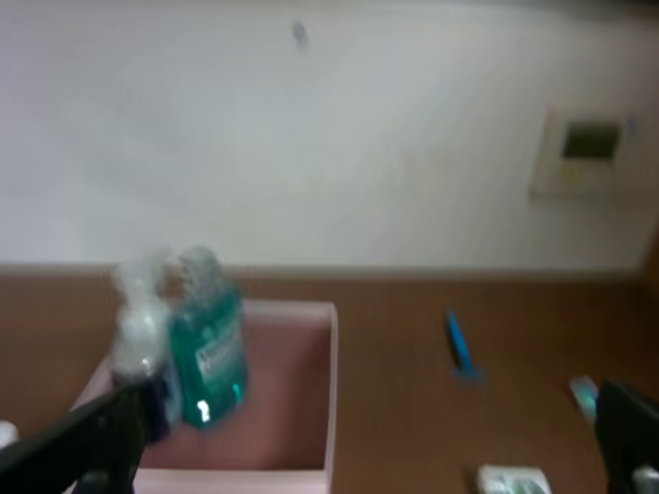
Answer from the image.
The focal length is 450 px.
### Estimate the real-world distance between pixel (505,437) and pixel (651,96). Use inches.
approx. 19.8 in

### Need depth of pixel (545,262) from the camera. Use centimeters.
approx. 71.2 cm

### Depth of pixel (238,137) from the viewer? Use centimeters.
approx. 60.5 cm

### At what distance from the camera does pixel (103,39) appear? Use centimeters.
approx. 54.5 cm

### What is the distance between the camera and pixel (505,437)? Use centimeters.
approx. 43.2 cm

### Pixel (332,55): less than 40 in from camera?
yes

